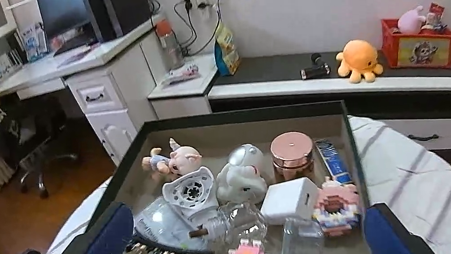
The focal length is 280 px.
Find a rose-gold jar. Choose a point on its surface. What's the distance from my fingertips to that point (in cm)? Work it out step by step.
Where the fingertips would meet: pixel (248, 203), depth ≈ 12.9 cm
Rose-gold jar: pixel (292, 159), depth ≈ 27.4 cm
Forward = object depth - fingertip depth = 27.4 - 12.9 = 14.5 cm
Right of the fingertips ≈ 4.5 cm
Down from the fingertips ≈ -0.5 cm
Distance = √(forward² + right² + down²) = √(14.5² + 4.5² + (-0.5)²) = 15.2 cm
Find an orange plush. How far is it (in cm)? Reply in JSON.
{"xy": [357, 57], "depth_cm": 100.8}
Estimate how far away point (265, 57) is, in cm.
138.4
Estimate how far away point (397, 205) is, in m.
0.256
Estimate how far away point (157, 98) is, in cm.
123.8
